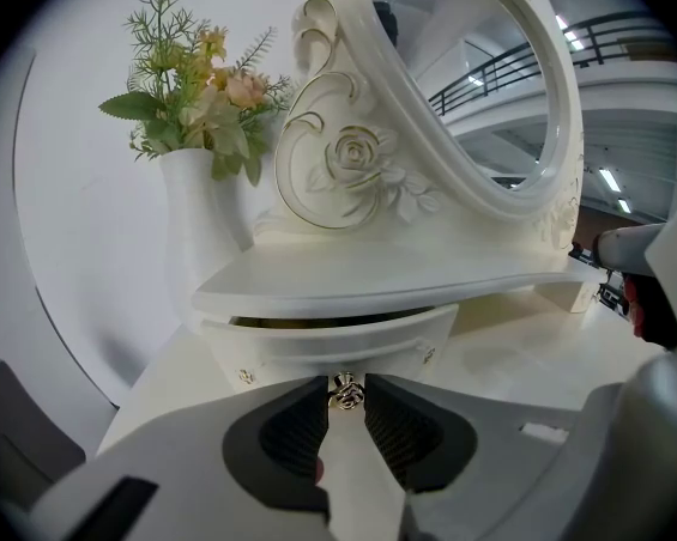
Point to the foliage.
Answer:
(143,103)

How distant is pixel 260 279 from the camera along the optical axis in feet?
0.39

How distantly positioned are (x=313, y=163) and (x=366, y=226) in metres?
0.09

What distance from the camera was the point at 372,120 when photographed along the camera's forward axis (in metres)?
0.17

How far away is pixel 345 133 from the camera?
0.17 meters

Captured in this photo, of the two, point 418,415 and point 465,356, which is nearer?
point 418,415

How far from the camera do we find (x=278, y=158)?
0.17 metres

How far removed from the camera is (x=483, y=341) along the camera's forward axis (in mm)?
180

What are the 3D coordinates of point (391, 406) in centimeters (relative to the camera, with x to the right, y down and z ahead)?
(2.6, 6.7, 7.4)

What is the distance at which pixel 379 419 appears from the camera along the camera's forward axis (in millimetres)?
83

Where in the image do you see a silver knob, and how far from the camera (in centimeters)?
(346, 391), 9.8 centimeters

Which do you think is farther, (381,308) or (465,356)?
(465,356)

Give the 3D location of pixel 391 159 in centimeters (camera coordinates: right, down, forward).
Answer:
(6.0, -13.0, 19.0)

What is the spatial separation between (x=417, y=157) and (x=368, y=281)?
0.581 ft

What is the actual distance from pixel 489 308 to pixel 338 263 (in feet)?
0.83

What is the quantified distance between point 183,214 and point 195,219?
0.01m

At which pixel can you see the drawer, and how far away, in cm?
(313, 339), 9.4 cm

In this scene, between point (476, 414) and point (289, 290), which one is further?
point (289, 290)

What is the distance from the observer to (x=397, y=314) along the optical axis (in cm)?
10.0

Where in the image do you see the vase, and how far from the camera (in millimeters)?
(206,233), 161 millimeters

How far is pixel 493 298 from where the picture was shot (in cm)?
24.3
